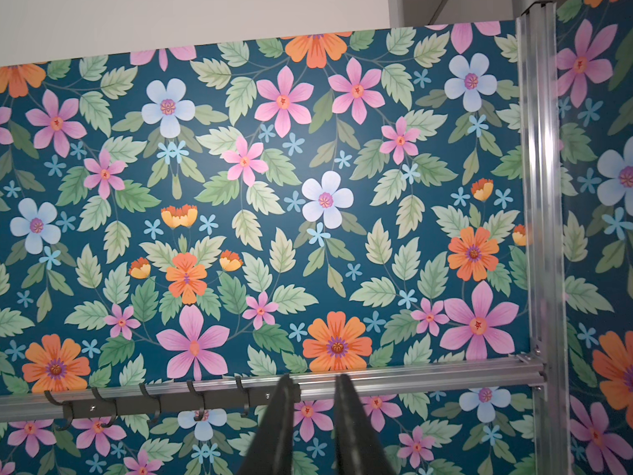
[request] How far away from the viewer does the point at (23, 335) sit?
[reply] 48 cm
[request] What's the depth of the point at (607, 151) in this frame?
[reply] 37 cm
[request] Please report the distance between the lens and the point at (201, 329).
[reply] 48 cm
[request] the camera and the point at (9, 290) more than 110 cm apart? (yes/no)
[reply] no
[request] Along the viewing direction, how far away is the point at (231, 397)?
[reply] 47 cm
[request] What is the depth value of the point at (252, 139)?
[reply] 46 cm
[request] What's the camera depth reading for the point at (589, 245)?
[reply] 41 cm
